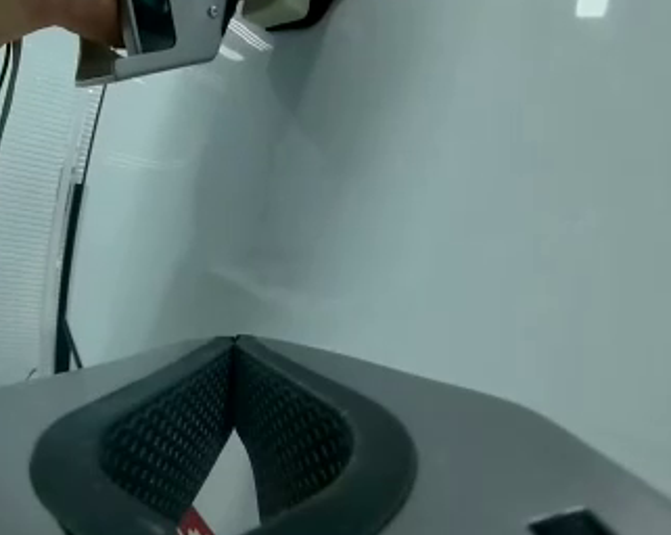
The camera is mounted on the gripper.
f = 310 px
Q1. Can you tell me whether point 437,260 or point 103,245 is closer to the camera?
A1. point 437,260

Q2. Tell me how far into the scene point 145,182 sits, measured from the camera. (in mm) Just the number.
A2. 325

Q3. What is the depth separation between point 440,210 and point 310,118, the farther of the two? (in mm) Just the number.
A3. 37

